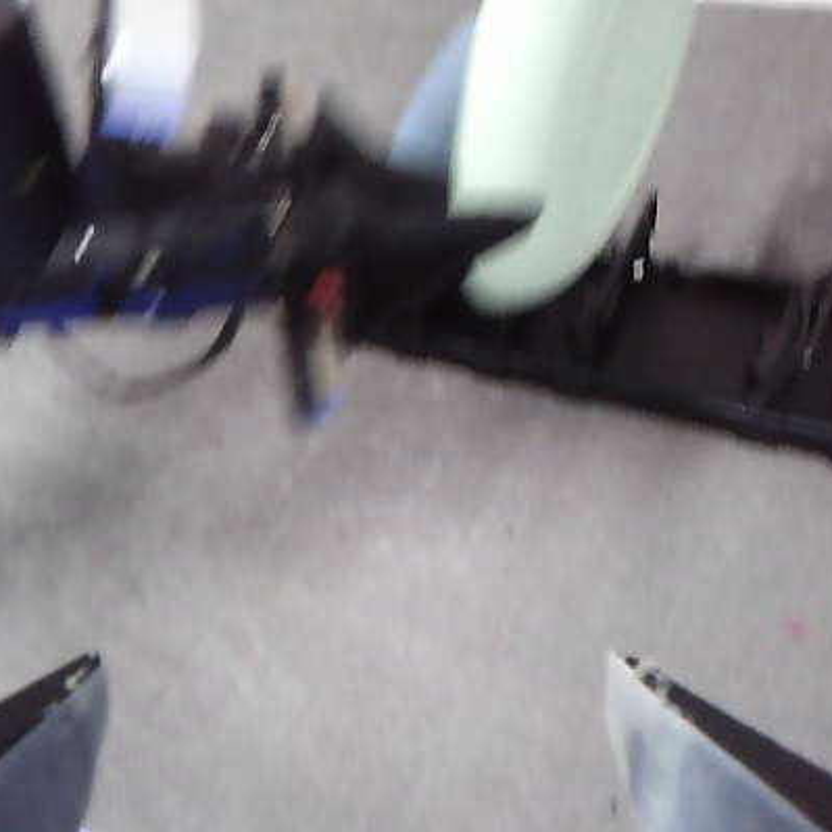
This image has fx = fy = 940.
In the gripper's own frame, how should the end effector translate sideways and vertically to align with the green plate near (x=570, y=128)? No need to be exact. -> right by 8cm, up by 7cm
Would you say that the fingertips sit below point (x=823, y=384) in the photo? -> yes
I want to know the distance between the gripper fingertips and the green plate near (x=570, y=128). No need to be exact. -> 30cm
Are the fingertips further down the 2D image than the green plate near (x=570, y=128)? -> yes
